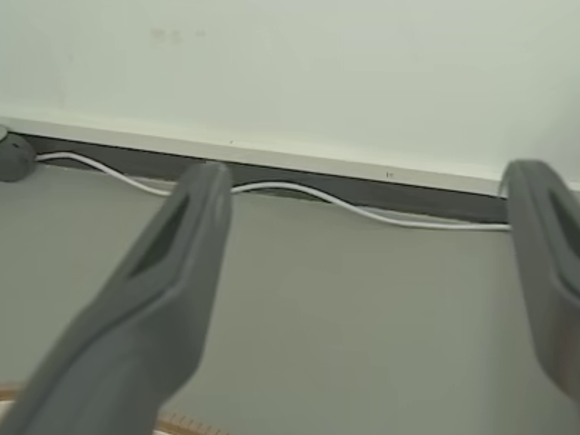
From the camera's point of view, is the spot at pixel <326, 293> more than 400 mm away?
Yep
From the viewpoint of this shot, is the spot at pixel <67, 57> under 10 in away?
Nope
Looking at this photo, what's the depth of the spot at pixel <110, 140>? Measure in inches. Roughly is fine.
32 in
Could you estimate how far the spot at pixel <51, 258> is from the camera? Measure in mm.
746 mm
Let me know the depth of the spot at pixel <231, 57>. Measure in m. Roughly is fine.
0.71 m
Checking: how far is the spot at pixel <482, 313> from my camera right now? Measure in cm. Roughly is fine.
66 cm
